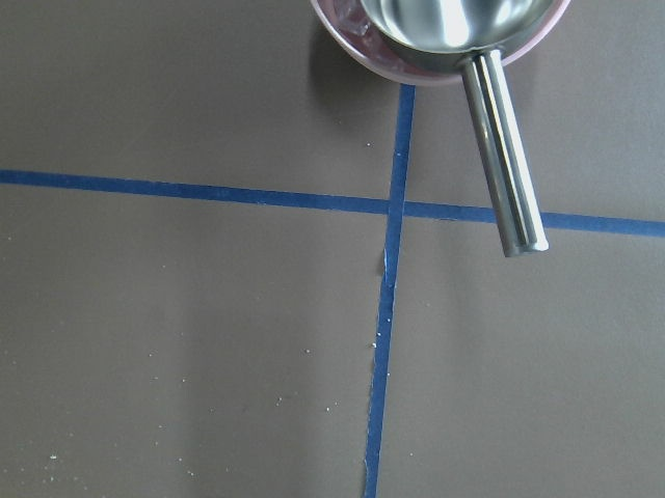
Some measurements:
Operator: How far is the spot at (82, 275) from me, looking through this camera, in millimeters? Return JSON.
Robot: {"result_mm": 344}
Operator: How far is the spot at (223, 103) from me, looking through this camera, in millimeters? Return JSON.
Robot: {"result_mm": 332}
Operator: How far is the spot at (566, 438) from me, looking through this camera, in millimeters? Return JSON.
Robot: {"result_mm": 329}
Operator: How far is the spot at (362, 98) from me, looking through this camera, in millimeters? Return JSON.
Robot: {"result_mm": 327}
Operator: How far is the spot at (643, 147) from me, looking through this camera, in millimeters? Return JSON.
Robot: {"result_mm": 318}
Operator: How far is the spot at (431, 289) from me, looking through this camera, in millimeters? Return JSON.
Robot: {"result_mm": 330}
